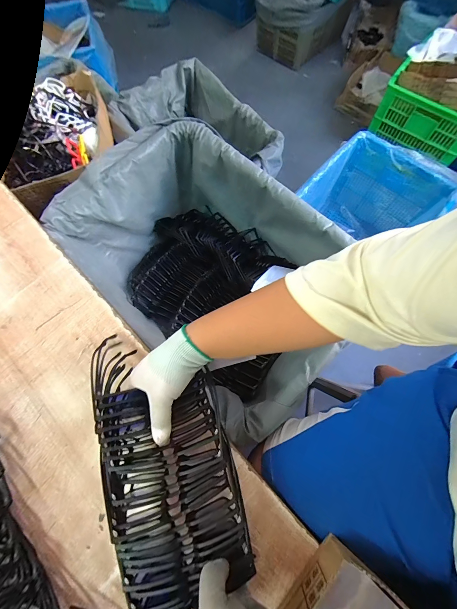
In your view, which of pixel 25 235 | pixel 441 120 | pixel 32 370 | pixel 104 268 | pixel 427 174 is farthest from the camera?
pixel 441 120

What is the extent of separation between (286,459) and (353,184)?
4.414 feet

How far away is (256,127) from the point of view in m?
1.052

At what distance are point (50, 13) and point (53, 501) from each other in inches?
87.35

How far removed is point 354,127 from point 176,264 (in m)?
1.766

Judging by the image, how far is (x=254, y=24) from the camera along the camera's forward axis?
166.9 centimetres

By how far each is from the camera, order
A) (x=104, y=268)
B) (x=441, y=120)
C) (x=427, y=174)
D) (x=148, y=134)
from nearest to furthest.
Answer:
(x=148, y=134)
(x=104, y=268)
(x=427, y=174)
(x=441, y=120)

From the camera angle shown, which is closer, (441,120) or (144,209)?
(144,209)

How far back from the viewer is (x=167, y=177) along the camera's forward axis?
2.445 ft

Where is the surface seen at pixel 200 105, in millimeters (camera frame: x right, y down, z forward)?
(-133, -952, 1225)

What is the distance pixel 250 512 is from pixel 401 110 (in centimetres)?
175.9

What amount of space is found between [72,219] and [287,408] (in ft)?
2.035

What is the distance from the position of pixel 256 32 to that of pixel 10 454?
2496 millimetres

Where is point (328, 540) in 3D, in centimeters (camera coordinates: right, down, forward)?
(13.6, 32.1, 34.8)

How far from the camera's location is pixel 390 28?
1.780 meters

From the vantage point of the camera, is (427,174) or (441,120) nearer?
(427,174)

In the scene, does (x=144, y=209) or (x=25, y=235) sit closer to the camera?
(x=25, y=235)

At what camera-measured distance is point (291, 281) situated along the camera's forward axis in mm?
296

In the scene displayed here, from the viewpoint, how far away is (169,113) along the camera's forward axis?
116.7 cm

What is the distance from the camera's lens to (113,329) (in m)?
0.461

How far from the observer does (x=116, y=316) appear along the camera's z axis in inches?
18.50

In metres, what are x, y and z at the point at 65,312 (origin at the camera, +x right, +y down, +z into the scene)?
(-0.303, 0.015, 0.477)

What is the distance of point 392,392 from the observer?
1.402 ft
